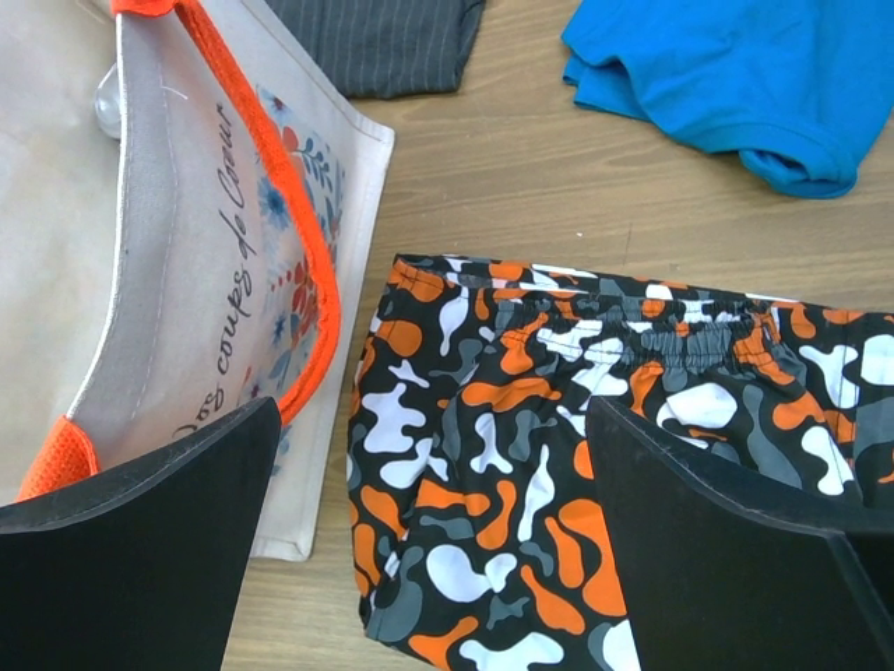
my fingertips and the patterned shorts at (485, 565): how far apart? 22.4 centimetres.
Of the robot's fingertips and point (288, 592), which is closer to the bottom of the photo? Point (288, 592).
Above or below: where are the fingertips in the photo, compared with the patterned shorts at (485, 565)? Above.
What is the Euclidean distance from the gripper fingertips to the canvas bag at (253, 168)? 19.9 centimetres.
